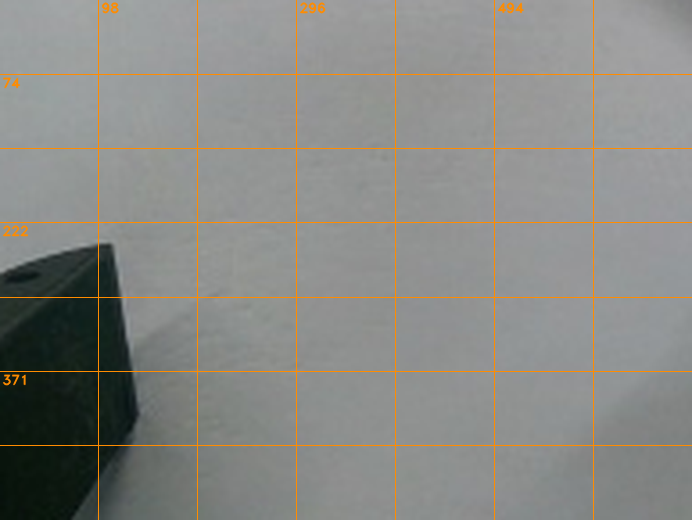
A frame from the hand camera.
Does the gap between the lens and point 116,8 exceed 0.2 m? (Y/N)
N
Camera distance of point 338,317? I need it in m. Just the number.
0.107
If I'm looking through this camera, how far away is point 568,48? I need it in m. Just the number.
0.125
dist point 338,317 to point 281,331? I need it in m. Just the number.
0.008
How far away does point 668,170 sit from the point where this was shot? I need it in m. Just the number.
0.114
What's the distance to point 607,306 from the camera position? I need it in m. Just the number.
0.105
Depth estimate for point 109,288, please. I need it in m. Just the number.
0.089
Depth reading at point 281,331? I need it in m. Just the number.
0.107
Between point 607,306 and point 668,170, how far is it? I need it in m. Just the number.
0.025
